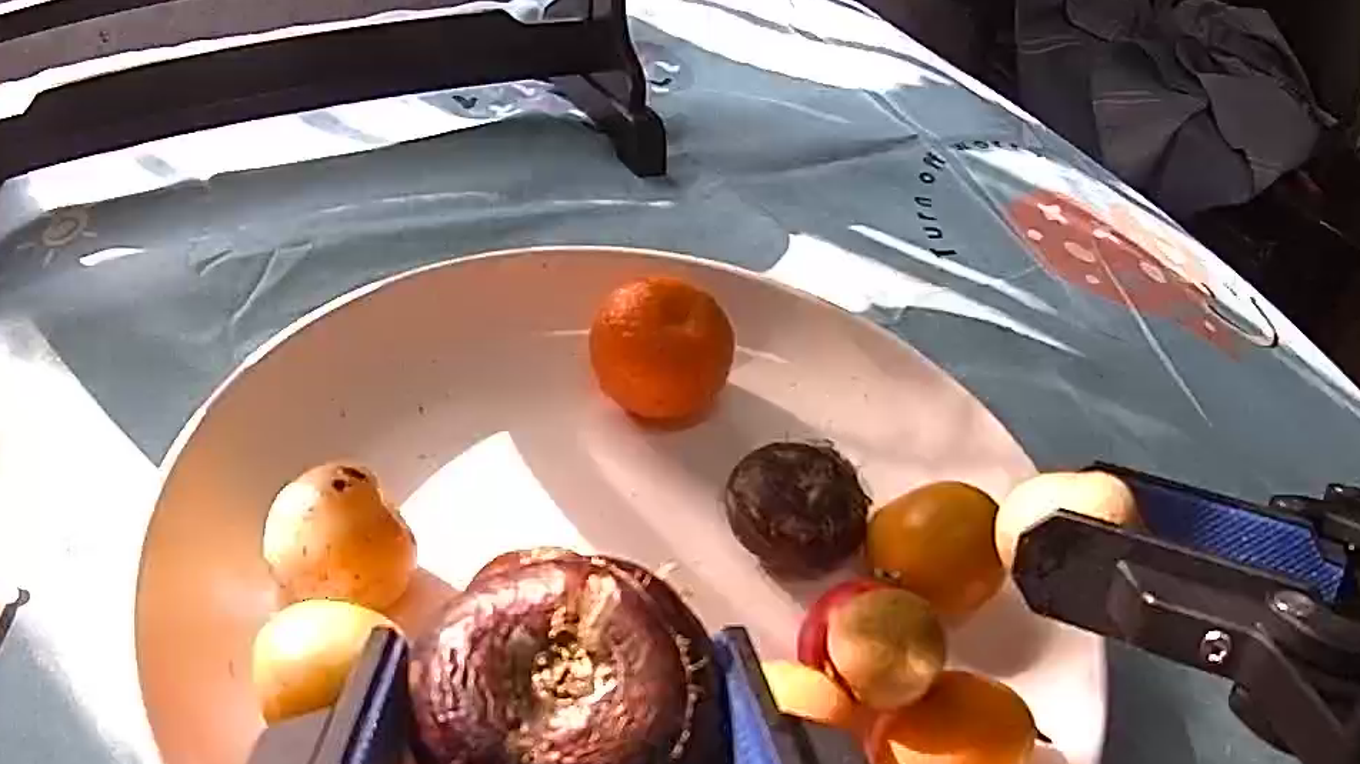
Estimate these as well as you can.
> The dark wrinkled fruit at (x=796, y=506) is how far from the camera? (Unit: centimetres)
Approx. 23.4 centimetres
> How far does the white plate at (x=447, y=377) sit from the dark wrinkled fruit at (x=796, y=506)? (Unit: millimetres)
Approx. 118 millimetres
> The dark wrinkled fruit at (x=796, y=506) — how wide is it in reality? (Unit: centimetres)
Approx. 4.2 centimetres
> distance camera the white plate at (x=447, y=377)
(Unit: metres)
Approx. 0.284 metres
